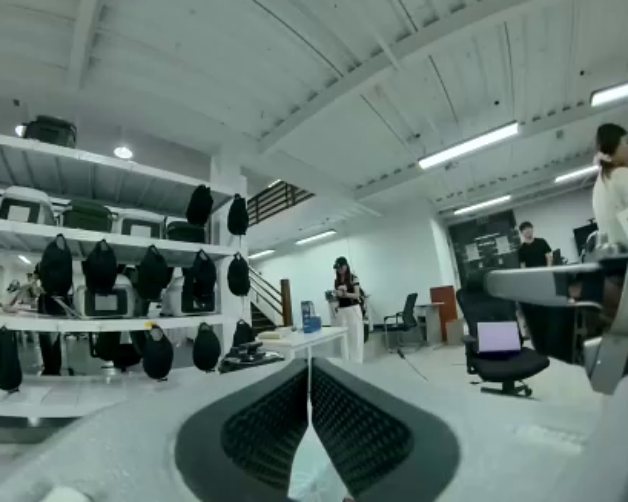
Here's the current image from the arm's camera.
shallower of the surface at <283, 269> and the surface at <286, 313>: the surface at <286, 313>
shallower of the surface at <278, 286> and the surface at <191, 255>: the surface at <191, 255>
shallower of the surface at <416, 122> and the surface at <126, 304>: the surface at <126, 304>
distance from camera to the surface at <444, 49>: 1.46 m
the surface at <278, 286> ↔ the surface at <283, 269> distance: 0.47 m
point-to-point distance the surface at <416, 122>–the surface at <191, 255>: 2.75 m
